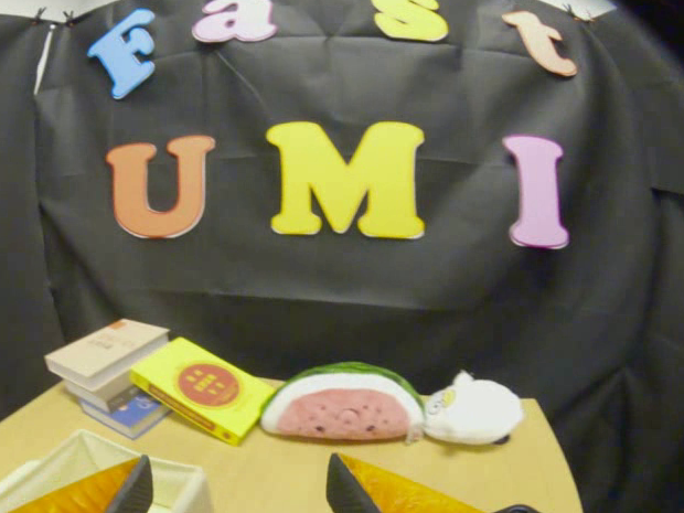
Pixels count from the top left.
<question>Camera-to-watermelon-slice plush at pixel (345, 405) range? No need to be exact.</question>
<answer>54 centimetres</answer>
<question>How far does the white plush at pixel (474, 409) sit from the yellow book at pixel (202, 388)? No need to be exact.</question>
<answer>51 centimetres</answer>
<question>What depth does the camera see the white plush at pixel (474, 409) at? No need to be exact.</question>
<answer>55 centimetres</answer>
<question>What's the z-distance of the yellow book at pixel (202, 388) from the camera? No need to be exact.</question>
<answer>58 centimetres</answer>
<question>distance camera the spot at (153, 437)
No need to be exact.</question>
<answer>50 centimetres</answer>
